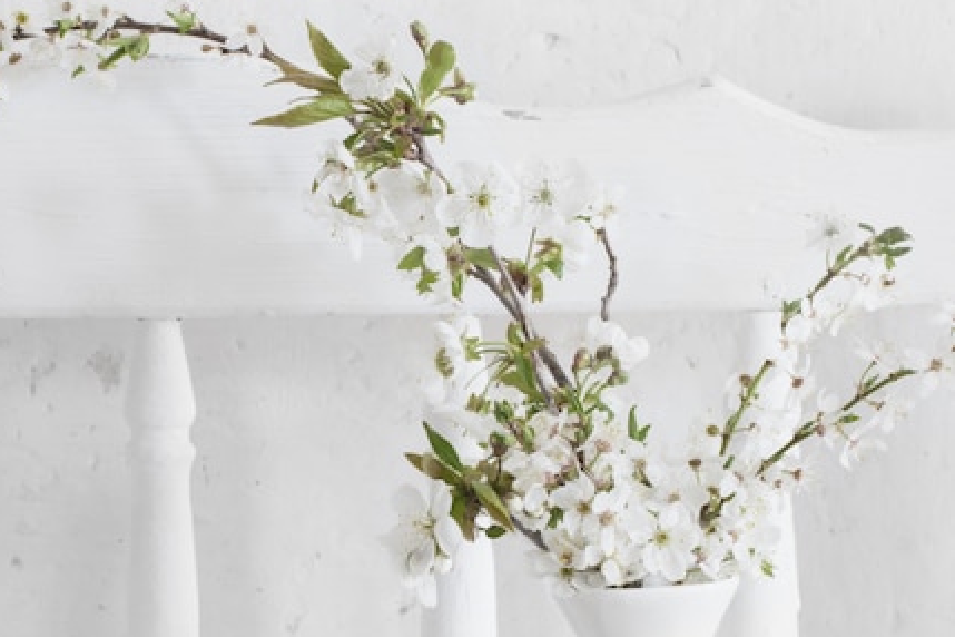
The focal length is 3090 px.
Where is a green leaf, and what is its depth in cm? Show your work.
Location: (310, 112)
Endpoints: (254, 125), (348, 103)
Size in the image = √((348 - 254)² + (125 - 103)²) = 97 px
True size ≈ 3.8 cm
Distance from the camera = focal length · true size / size in the image = 3090 · 3.8 / 97 = 121.1 cm
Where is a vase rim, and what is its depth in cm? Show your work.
Location: (642, 593)
Endpoints: (555, 593), (737, 582)
Size in the image = √((737 - 555)² + (593 - 582)²) = 182 px
True size ≈ 7.1 cm
Distance from the camera = focal length · true size / size in the image = 3090 · 7.1 / 182 = 120.5 cm
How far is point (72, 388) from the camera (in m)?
1.423
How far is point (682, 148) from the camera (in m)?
1.331
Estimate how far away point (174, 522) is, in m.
1.353
